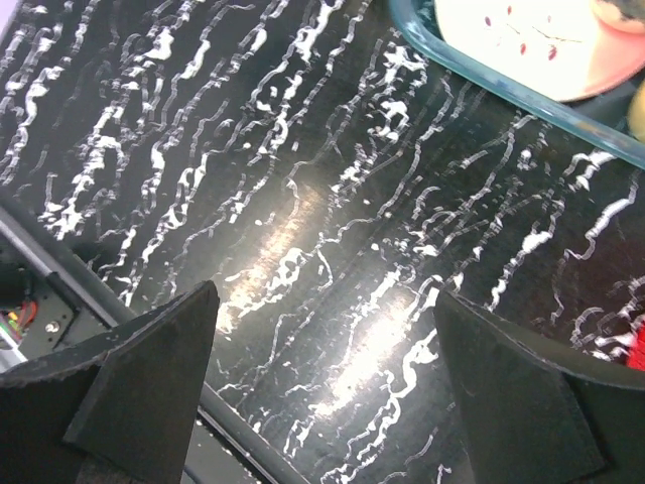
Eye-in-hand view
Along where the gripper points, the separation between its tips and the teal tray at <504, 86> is 22 cm.
